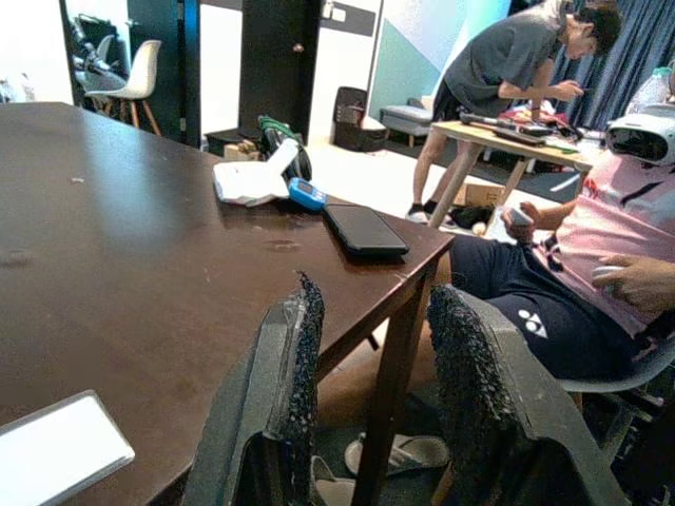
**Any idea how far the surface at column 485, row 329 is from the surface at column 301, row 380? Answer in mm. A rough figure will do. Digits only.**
38

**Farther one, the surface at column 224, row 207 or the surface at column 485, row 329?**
surface at column 224, row 207

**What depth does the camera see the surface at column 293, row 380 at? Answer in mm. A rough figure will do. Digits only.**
76

